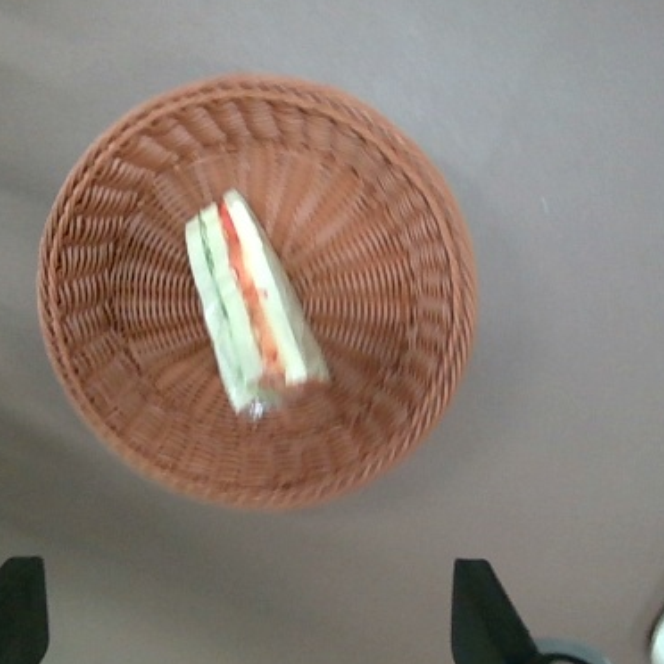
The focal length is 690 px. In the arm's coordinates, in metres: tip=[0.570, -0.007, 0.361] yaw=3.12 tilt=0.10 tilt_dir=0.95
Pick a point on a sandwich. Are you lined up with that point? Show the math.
Sandwich: at (268, 354)
Where the gripper would land: (312, 304)
Error right in the picture ≈ -0.022 m
Error up in the picture ≈ -0.010 m
Picture right, in the arm's axes = (cos(yaw), sin(yaw)) = (cos(3.12), sin(3.12)) = (-1.000, 0.022)
Picture up, in the arm's axes = (-sin(yaw), cos(yaw)) = (-0.022, -1.000)
Move = error right × picture right + error up × picture up = -0.022 × (-1.000, 0.022) + (-0.010) × (-0.022, -1.000) = (0.022, 0.010) m
Target = tip + move = (0.570, -0.007) + (0.022, 0.010) = (0.592, 0.003) m
Distance to move = √(0.022² + 0.010²) = 0.024 m
Lined up (within 0.02 m)? 0.024 ≥ 0.02, so no
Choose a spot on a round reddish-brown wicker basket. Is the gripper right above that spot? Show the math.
Round reddish-brown wicker basket: at (363, 222)
Where the gripper would land: (312, 304)
Error right in the picture ≈ 0.036 m
Error up in the picture ≈ 0.057 m
Picture right, in the arm's axes = (cos(yaw), sin(yaw)) = (cos(3.12), sin(3.12)) = (-1.000, 0.022)
Picture up, in the arm's axes = (-sin(yaw), cos(yaw)) = (-0.022, -1.000)
Move = error right × picture right + error up × picture up = 0.036 × (-1.000, 0.022) + 0.057 × (-0.022, -1.000) = (-0.037, -0.056) m
Target = tip + move = (0.570, -0.007) + (-0.037, -0.056) = (0.533, -0.063) m
Distance to move = √((-0.037)² + (-0.056)²) = 0.067 m
Lined up (within 0.02 m)? 0.067 ≥ 0.02, so no
